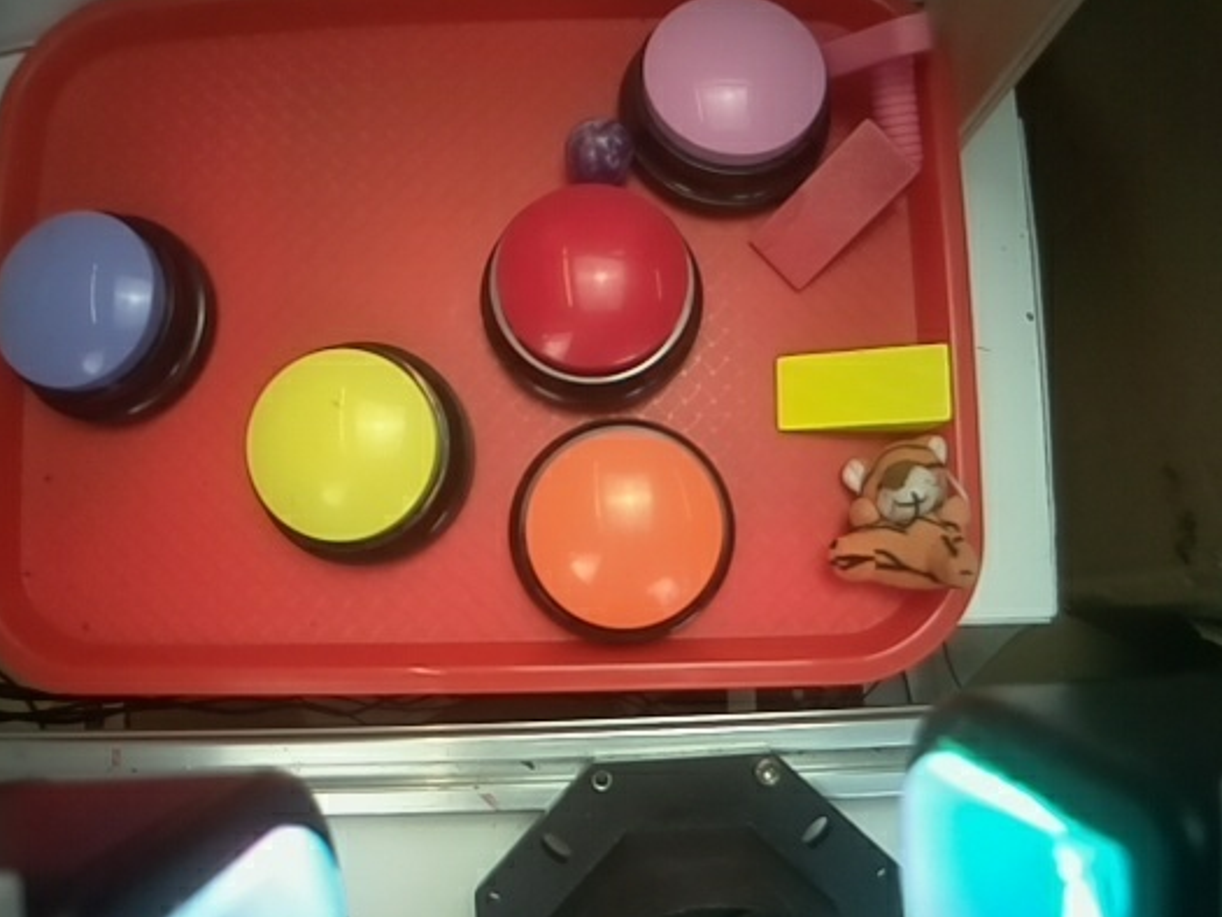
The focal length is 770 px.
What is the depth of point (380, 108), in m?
0.322
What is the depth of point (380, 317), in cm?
31.8
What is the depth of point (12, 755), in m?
0.310
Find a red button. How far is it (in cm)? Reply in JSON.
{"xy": [594, 289], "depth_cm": 28.7}
